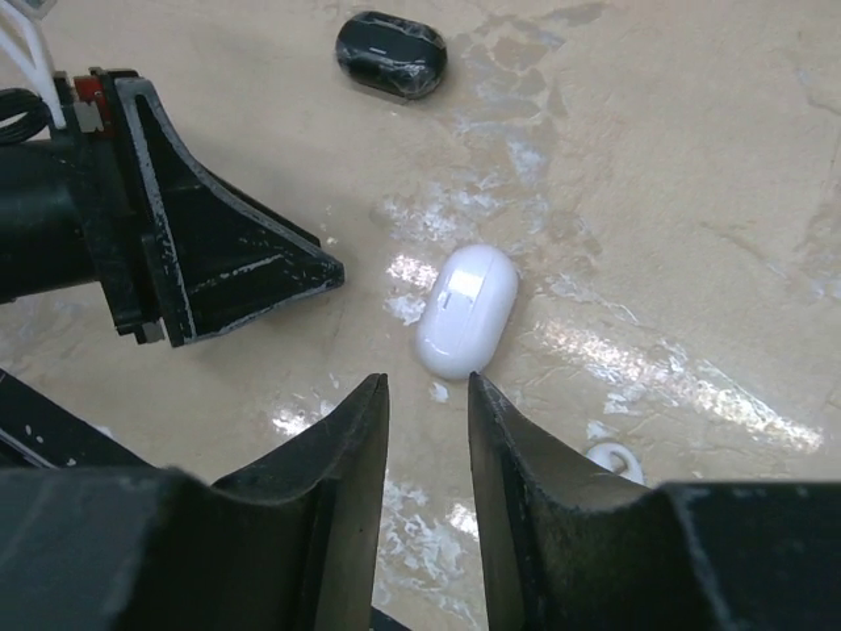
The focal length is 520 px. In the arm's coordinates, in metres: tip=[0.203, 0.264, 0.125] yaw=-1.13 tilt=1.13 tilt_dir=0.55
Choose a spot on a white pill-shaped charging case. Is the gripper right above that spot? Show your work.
White pill-shaped charging case: pixel (475, 292)
Where the gripper would land: (482, 413)
Gap right in the picture ≈ 0.002 m
Gap up in the picture ≈ 0.053 m
Picture right, in the arm's axes = (cos(yaw), sin(yaw)) = (cos(-1.13), sin(-1.13)) = (0.427, -0.904)
Picture up, in the arm's axes = (-sin(yaw), cos(yaw)) = (0.904, 0.427)
Move = gap right × picture right + gap up × picture up = 0.002 × (0.427, -0.904) + 0.053 × (0.904, 0.427) = (0.049, 0.021) m
Target = tip + move = (0.203, 0.264) + (0.049, 0.021) = (0.252, 0.285) m
Distance to move = √(0.049² + 0.021²) = 0.053 m
Lined up (within 0.02 m)? 0.053 ≥ 0.02, so no
